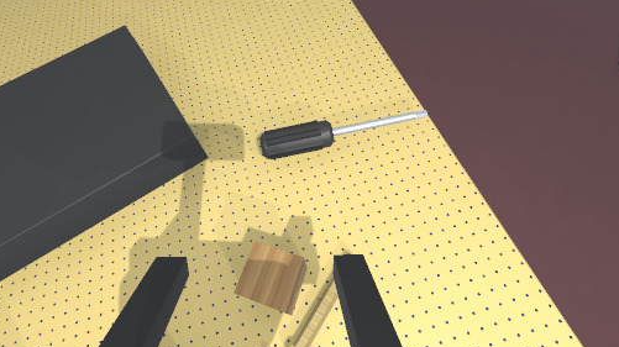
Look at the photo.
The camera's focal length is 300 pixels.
With 30 centimeters more along my pointing direction, would I still be short of the box near column 54, row 157? Yes or no? no
How should I move, left or right, to get my gripper in line with the box near column 54, row 157? left
Please say whether the spot at pixel column 508, row 345 lies to the right of the robot's hand. Yes or no? yes
